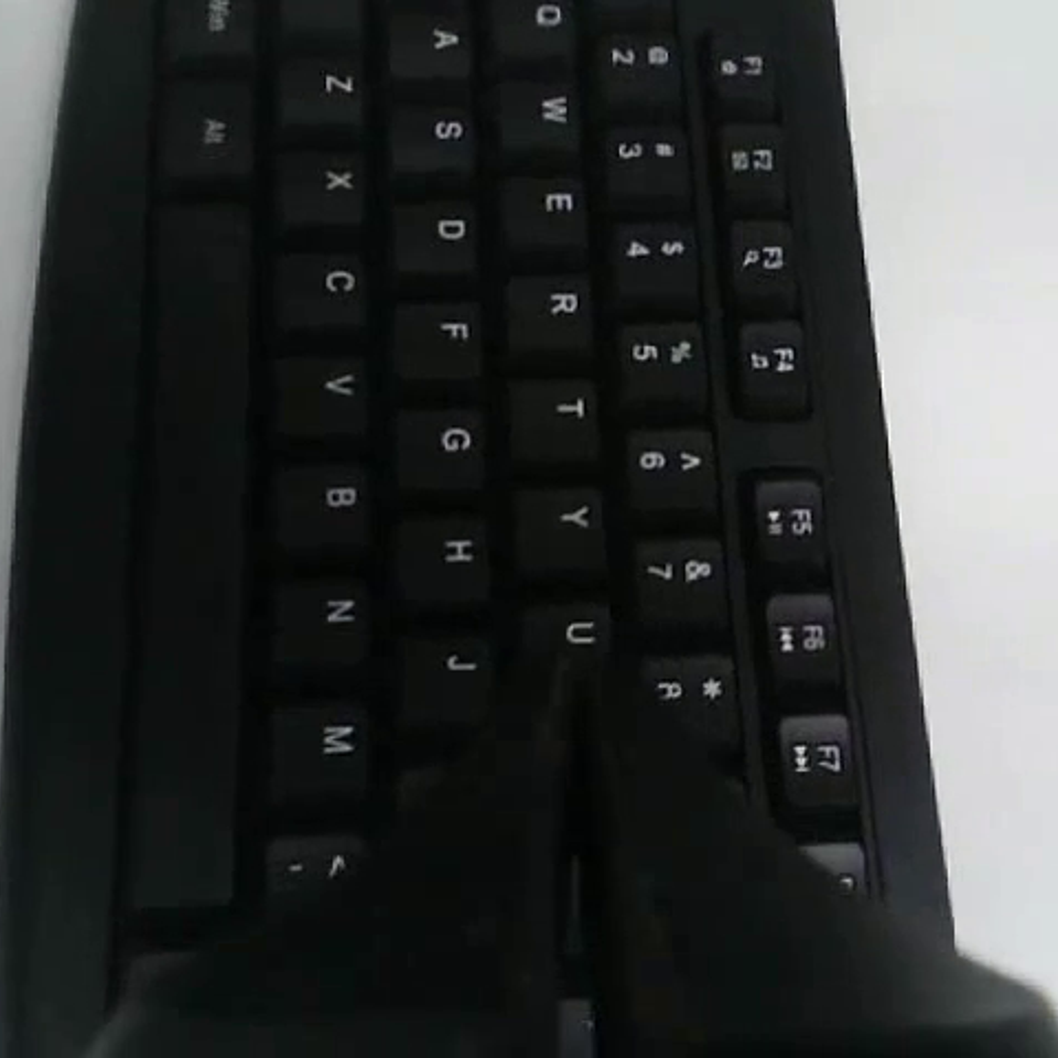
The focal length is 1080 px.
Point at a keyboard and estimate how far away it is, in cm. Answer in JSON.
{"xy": [457, 347], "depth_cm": 18.2}
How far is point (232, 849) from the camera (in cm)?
16.0
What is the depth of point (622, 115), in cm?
19.5
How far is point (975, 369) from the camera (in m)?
0.21
